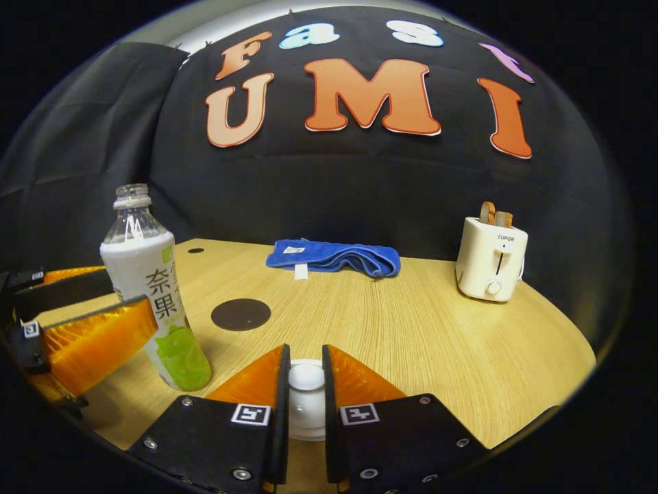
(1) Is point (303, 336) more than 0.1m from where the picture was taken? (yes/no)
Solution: Yes.
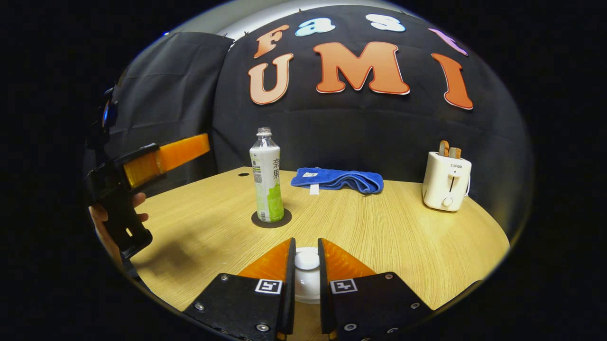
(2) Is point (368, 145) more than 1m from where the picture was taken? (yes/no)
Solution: No.
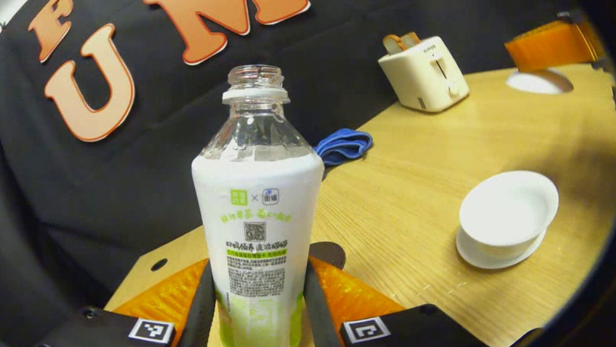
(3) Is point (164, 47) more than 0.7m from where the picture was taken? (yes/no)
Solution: No.
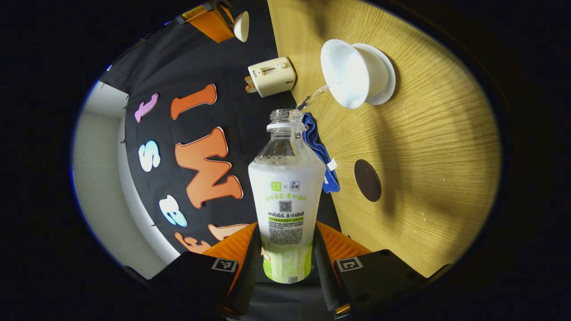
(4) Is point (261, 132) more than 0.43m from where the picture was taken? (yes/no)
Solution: Yes.
